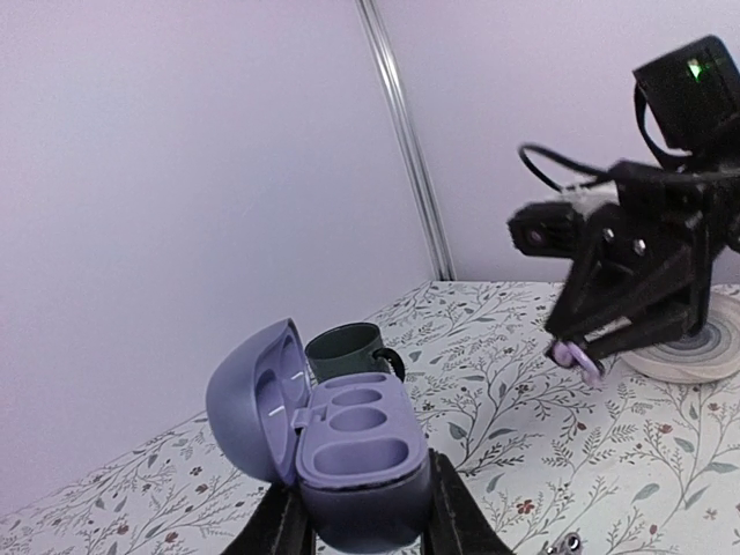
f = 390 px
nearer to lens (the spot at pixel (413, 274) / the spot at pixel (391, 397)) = the spot at pixel (391, 397)
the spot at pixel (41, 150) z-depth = 39 centimetres
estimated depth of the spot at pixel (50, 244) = 40 centimetres
